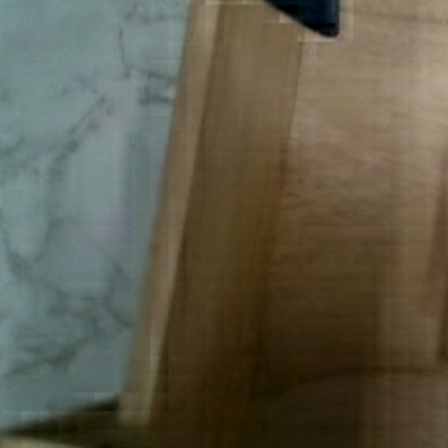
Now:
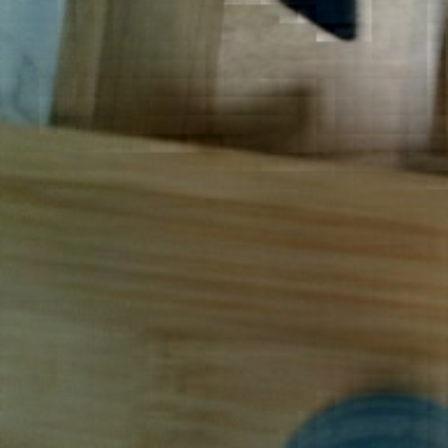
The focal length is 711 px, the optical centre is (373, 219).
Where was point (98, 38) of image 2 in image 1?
[156, 356]
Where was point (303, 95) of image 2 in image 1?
[337, 320]
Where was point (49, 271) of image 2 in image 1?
out of view
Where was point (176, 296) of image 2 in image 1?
out of view
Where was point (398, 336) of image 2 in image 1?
out of view
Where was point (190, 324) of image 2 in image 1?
out of view
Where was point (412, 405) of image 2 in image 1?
out of view
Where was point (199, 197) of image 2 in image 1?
out of view
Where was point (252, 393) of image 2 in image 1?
out of view
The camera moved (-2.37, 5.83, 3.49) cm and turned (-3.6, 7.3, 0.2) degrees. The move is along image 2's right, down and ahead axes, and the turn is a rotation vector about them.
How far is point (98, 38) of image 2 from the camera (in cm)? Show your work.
Match in image 1: (156, 356)
Lens distortion: small
Without the rotation = (156, 356) rotated by (3.6, -7.3, -0.2) degrees = (56, 317)
Disparity in y = 317 - 38 = 279 px
Pixels from centre = 317 - 219 = 98 px
Depth = (focal length · move down - pixels from centre · move ahead) / disparity = (711 · 5.83 - 98 · 3.49) / 279 = (4145.13 - 342.02) / 279 = 3803.11 / 279 = 13.6 cm
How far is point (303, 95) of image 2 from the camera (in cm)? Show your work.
Match in image 1: (337, 320)
Lens distortion: small
Without the rotation = (337, 320) rotated by (3.6, -7.3, -0.2) degrees = (246, 276)
Disparity in y = 276 - 95 = 181 px
Pixels from centre = 276 - 219 = 57 px
Depth = (focal length · move down - pixels from centre · move ahead) / disparity = (711 · 5.83 - 57 · 3.49) / 181 = (4145.13 - 198.93) / 181 = 3946.2 / 181 = 21.8 cm
